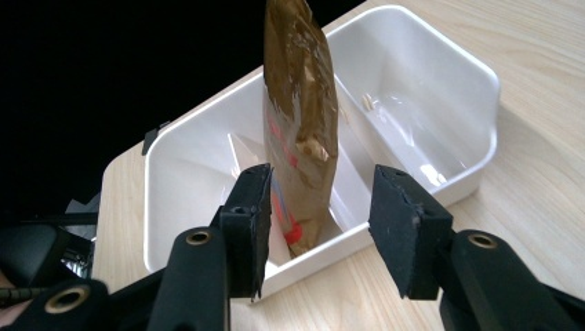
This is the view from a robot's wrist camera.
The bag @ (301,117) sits 14.9 centimeters from the camera.
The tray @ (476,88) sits 17.6 centimeters from the camera.
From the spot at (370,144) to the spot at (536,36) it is 18.4 centimeters.
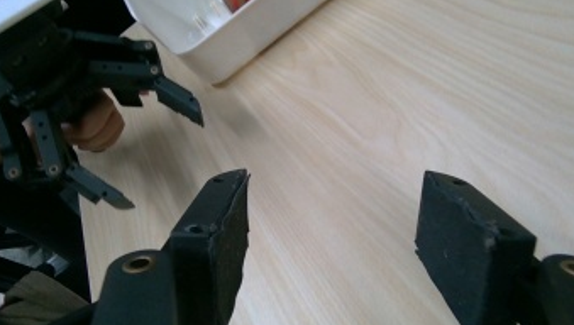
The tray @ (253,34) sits 33.1 centimeters from the camera.
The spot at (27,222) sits 51.5 centimeters from the camera.
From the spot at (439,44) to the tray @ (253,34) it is 15.9 centimeters.
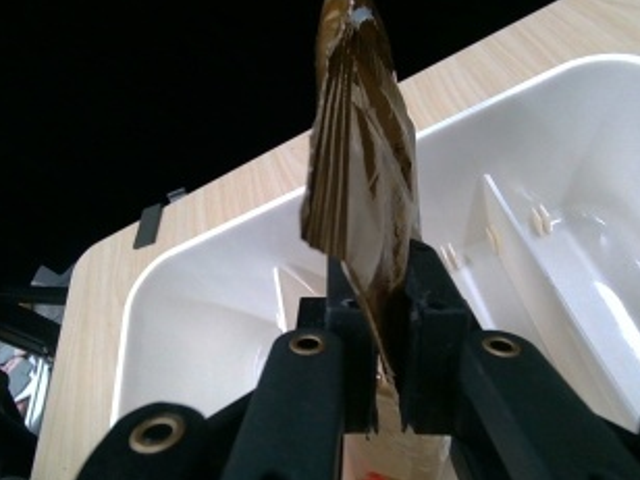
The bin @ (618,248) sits 21.1 centimeters from the camera.
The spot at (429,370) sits 7.8 centimeters from the camera.
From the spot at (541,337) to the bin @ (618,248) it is 5.9 centimeters.
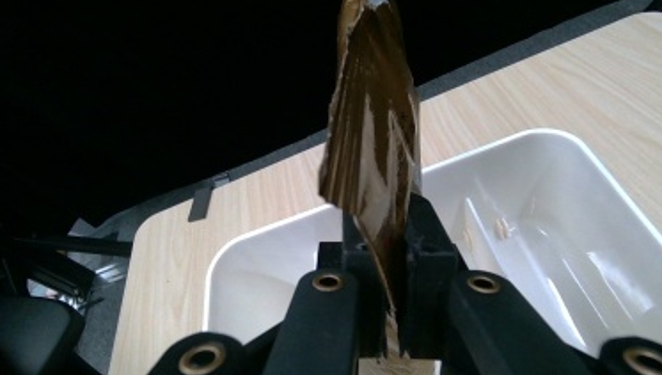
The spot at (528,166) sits 24.0 centimeters from the camera.
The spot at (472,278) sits 7.4 centimeters from the camera.
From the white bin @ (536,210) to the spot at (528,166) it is 4.5 centimeters.
